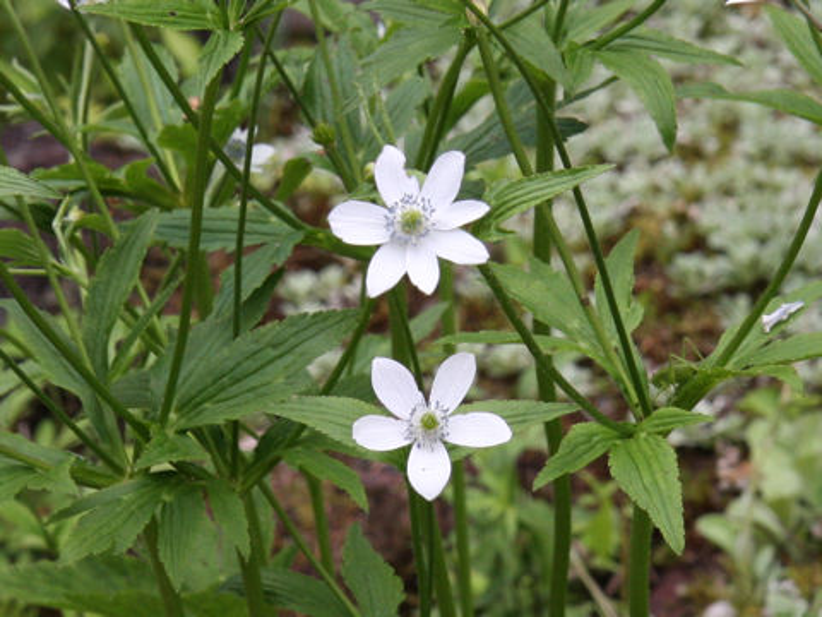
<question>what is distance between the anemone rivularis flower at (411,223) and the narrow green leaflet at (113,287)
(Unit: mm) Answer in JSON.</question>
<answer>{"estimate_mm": 101}</answer>
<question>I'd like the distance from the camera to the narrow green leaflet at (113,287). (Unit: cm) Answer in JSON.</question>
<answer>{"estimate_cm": 39.5}</answer>
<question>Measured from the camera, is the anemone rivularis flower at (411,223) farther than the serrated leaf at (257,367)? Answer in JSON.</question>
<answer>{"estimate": false}</answer>
